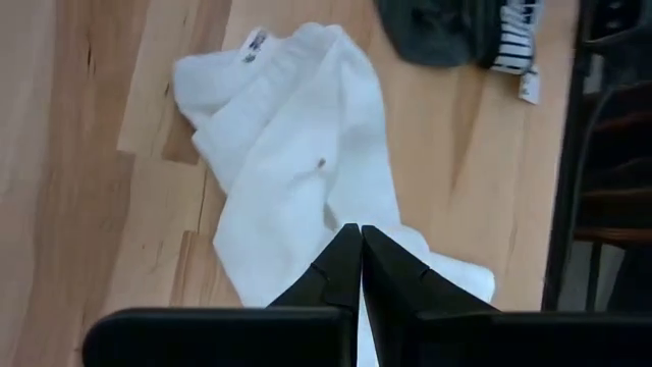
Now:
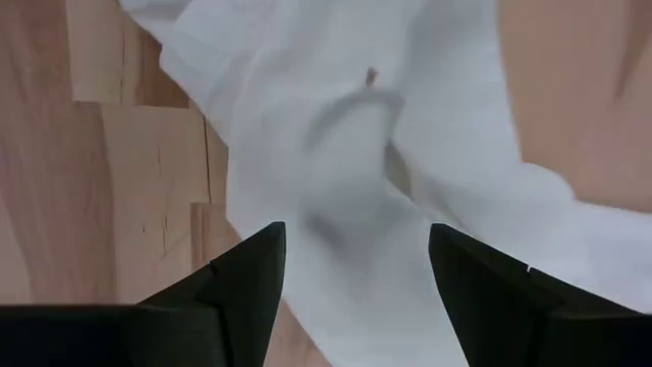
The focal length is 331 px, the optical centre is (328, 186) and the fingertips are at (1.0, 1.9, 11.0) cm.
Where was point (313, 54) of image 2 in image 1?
[286, 145]
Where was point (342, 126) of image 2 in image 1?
[298, 190]
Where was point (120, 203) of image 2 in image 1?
[131, 225]
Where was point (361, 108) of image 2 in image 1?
[312, 181]
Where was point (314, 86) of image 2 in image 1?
[284, 164]
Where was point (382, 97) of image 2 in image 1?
[325, 175]
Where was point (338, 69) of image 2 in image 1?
[300, 156]
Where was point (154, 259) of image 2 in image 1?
[145, 270]
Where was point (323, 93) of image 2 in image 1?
[292, 169]
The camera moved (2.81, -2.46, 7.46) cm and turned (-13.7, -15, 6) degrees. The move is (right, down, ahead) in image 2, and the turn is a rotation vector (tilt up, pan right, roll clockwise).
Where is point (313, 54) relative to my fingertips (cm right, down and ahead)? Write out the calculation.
Same point in image 1: (286, 145)
Lens distortion: small
Corrected for the turn = (286, 145) rotated by (13.7, 15, -6) degrees = (365, 61)
Parallax in x = 365 - 313 = 52 px
Pixels from centre = 365 - 328 = 37 px
Depth = (focal length × move right - pixels from centre × move ahead) / parallax = (331 × 2.81 - 37 × 7.46) / 52 = (930.11 - 276.02) / 52 = 654.09 / 52 = 12.6 cm
Right of the camera = (x - centre x) × depth / focal length = (313 - 328) × 12.6 / 331 = -0.6 cm
Down from the camera = (y - centre y) × depth / focal length = (54 - 186) × 12.6 / 331 = -5.0 cm
Offset = (right, down, depth) - fingertips = (-0.6, -5.0, 12.6) - (1.0, 1.9, 11.0) = (-1.6, -6.9, 1.6) cm
Between the fingers? no
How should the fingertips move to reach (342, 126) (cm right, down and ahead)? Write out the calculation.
Same point in image 1: (298, 190)
Lens distortion: small
Corrected for the turn = (298, 190) rotated by (13.7, 15, -6) degrees = (382, 107)
Parallax in x = 382 - 342 = 40 px
Pixels from centre = 382 - 328 = 54 px
Depth = (focal length × move right - pixels from centre × move ahead) / parallax = (331 × 2.81 - 54 × 7.46) / 40 = (930.11 - 402.84) / 40 = 527.27 / 40 = 13.2 cm
Right of the camera = (x - centre x) × depth / focal length = (342 - 328) × 13.2 / 331 = 0.6 cm
Down from the camera = (y - centre y) × depth / focal length = (126 - 186) × 13.2 / 331 = -2.4 cm
Offset = (right, down, depth) - fingertips = (0.6, -2.4, 13.2) - (1.0, 1.9, 11.0) = (-0.4, -4.3, 2.2) cm
Between the fingers? no
